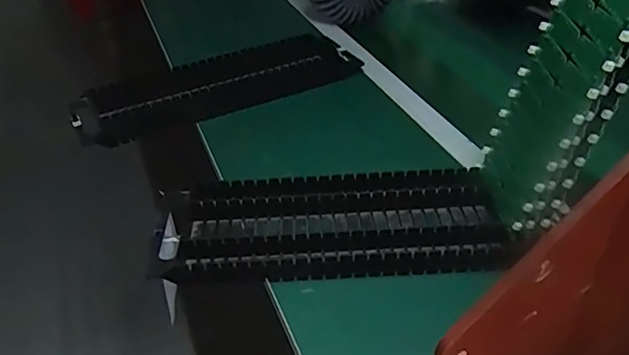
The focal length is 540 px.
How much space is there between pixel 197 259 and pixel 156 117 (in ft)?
0.87

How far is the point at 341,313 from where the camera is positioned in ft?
1.77

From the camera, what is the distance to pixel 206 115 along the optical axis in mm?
843

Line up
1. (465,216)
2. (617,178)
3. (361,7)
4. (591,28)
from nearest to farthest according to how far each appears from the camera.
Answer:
1. (617,178)
2. (591,28)
3. (465,216)
4. (361,7)

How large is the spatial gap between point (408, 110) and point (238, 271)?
19.16 inches

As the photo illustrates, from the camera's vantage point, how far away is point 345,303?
0.55m

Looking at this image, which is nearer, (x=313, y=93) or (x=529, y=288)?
(x=529, y=288)

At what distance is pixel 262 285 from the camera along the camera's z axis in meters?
0.58

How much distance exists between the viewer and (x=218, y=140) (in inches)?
34.39

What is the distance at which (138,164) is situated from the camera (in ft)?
2.88

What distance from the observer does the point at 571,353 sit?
324 mm

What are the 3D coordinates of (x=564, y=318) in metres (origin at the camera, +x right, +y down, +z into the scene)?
(0.134, 0.075, 0.292)

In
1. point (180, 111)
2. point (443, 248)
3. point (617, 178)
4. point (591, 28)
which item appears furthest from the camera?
point (180, 111)

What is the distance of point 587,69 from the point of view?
478mm

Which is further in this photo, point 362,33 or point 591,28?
point 362,33

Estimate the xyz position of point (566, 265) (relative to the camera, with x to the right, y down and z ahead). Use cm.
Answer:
(12.0, 4.2, 26.0)

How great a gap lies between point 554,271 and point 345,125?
706 mm

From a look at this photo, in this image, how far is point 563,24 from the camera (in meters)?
0.52

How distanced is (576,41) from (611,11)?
0.05 m

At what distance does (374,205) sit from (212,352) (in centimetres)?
25.1

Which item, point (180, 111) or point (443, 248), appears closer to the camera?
point (443, 248)

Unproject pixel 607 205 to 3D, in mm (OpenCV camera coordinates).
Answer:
(130, 12, 243)

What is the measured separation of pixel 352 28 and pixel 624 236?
0.92 meters
